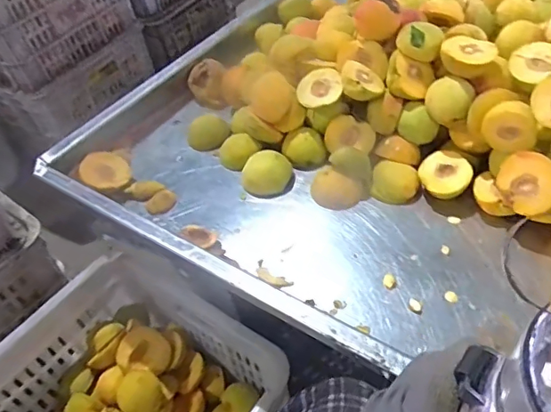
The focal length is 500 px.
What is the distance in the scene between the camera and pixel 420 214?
0.606 metres

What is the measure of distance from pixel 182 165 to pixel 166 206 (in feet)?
0.248

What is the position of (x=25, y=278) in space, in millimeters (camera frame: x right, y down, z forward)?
(-406, 117, 881)

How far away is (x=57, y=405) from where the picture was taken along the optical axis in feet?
2.623

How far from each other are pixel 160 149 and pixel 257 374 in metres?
0.346

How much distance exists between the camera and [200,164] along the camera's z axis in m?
0.728

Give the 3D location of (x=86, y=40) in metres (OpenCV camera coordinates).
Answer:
(-0.431, -0.384, 1.183)

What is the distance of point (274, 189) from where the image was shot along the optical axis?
0.664 meters

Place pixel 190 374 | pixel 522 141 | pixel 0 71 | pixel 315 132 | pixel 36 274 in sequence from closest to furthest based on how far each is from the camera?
pixel 522 141 → pixel 315 132 → pixel 190 374 → pixel 36 274 → pixel 0 71

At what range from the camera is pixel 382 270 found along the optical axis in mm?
563

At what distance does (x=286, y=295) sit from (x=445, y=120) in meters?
0.283

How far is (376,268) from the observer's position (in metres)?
0.566

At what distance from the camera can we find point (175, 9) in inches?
52.36

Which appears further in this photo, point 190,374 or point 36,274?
point 36,274

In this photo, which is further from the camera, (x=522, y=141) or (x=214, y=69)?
(x=214, y=69)

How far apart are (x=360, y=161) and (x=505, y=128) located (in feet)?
0.581

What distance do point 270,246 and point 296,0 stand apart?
545 millimetres

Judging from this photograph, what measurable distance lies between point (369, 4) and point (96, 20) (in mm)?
798

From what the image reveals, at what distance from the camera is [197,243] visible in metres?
0.607

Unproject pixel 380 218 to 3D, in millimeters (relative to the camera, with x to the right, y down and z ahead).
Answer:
(131, 15, 611)

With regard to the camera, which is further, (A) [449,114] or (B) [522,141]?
(A) [449,114]

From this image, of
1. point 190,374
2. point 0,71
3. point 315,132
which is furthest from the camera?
point 0,71

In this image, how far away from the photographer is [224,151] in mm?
707
